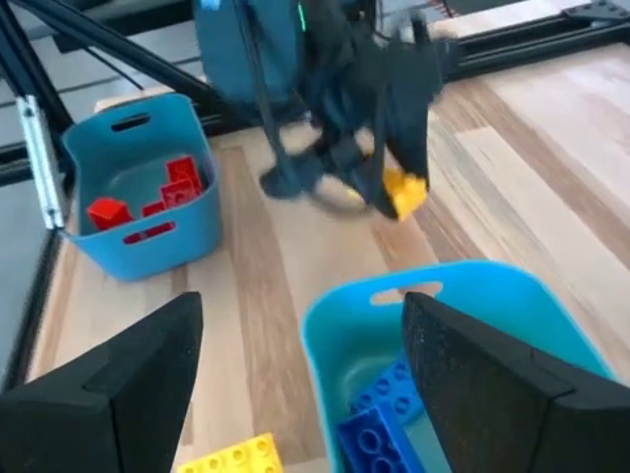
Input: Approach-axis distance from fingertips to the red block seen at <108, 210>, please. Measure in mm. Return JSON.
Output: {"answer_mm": 280}
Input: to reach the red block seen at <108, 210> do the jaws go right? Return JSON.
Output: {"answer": false}
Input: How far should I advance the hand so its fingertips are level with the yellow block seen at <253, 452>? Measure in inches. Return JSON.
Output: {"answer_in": 4.2}
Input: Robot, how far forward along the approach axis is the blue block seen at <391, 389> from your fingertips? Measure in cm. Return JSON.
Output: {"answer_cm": 12.7}
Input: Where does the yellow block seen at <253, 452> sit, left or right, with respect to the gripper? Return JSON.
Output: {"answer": "left"}
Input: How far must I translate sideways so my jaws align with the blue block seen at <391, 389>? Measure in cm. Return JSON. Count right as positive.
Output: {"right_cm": 7.2}
